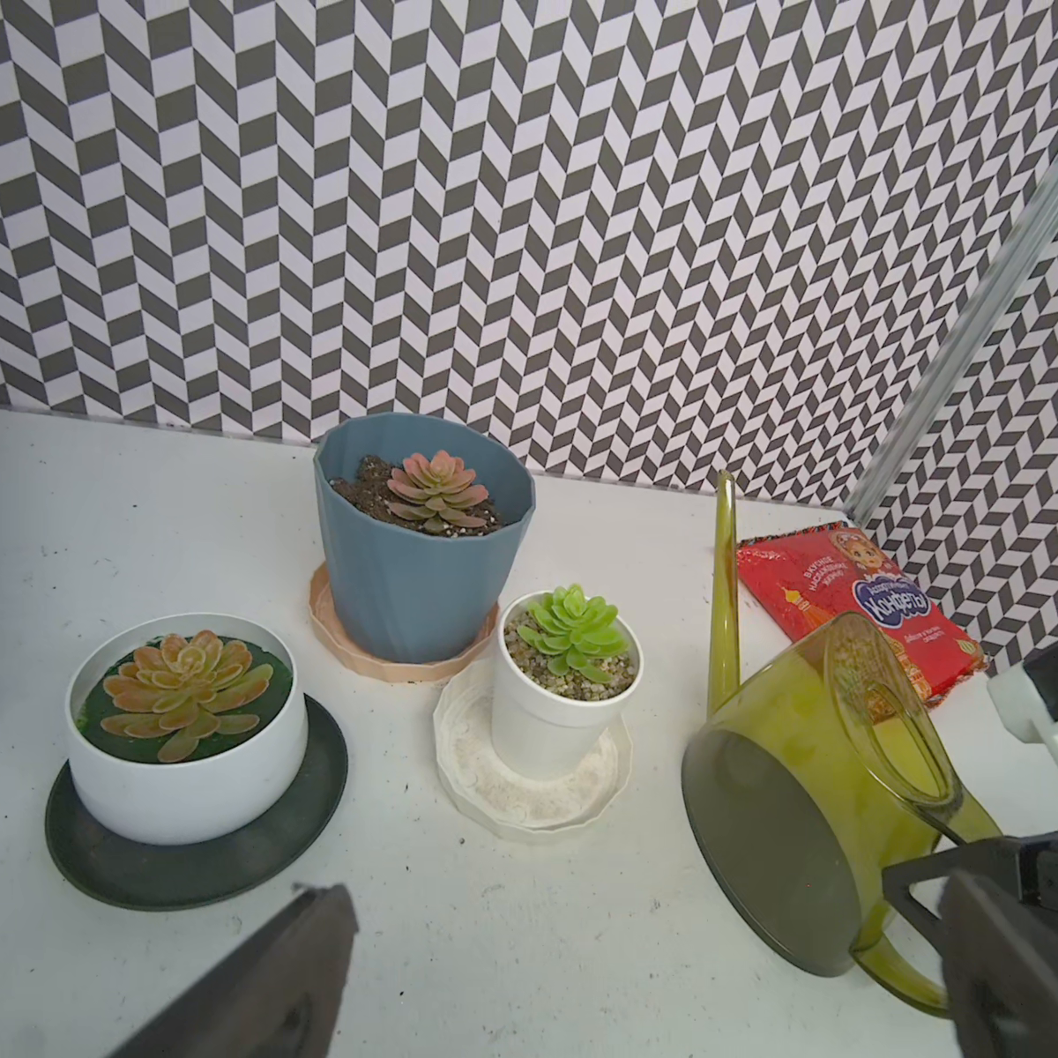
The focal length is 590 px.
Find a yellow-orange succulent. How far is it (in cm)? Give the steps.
Position in the image: (183, 681)
Edge pixels: (162, 640), (205, 737)
Size in the image = sqrt((205 - 162)**2 + (737 - 640)**2) = 106 px
True size ~ 5.4 cm
Distance from the camera = focal length * true size / size in the image = 590 * 5.4 / 106 = 30.1 cm
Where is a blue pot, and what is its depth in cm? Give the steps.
Position in the image: (419, 585)
Edge pixels: (324, 545), (526, 527)
Size in the image = sqrt((526 - 324)**2 + (545 - 527)**2) = 203 px
True size ~ 12.7 cm
Distance from the camera = focal length * true size / size in the image = 590 * 12.7 / 203 = 36.9 cm
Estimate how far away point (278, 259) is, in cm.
50.7
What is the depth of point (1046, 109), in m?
0.632
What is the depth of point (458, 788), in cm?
36.9
